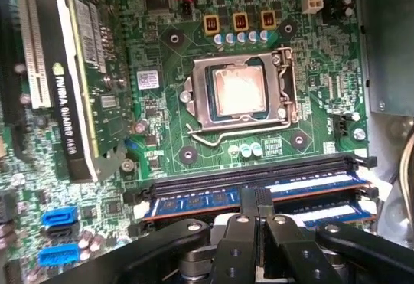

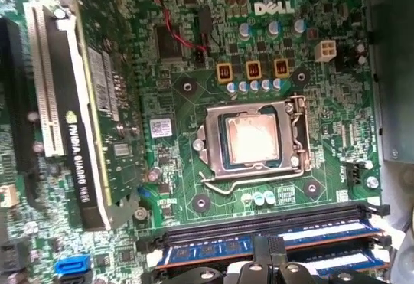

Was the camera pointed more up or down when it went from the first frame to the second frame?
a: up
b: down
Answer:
a
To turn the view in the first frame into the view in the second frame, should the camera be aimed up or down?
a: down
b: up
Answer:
b
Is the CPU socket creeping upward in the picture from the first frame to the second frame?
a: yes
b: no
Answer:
b
